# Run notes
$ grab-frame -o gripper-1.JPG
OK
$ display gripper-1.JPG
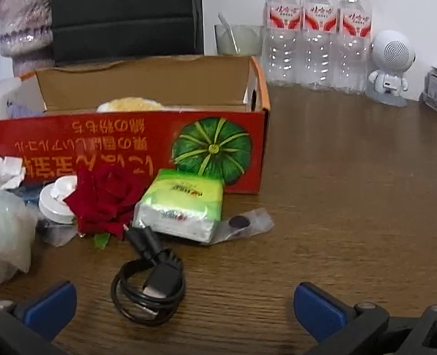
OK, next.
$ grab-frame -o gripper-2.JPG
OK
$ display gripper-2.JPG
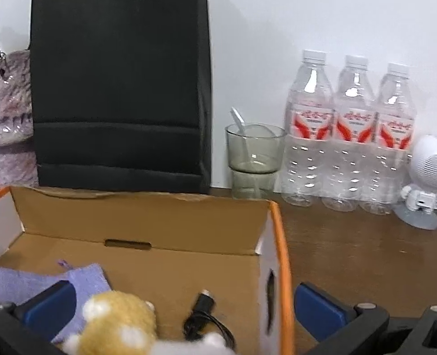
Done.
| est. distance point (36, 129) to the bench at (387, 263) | 50.6 centimetres |
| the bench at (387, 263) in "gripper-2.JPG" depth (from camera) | 36.0 centimetres |
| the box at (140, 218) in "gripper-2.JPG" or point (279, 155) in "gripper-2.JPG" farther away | Point (279, 155) in "gripper-2.JPG" |
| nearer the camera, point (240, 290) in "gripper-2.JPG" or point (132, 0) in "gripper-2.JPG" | Point (240, 290) in "gripper-2.JPG" |
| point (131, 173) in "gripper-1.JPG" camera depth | 25.8 centimetres |
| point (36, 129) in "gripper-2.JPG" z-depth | 43.1 centimetres |
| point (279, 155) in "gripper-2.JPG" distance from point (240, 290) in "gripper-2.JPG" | 20.8 centimetres |
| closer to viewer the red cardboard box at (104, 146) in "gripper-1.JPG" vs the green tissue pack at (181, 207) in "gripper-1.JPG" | The green tissue pack |
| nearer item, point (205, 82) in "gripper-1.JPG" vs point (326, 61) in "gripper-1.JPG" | Point (205, 82) in "gripper-1.JPG" |
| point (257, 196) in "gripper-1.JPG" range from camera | 26.4 centimetres |
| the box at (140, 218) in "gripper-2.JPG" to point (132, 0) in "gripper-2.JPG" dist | 26.7 centimetres |
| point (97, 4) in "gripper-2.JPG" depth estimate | 37.4 centimetres |
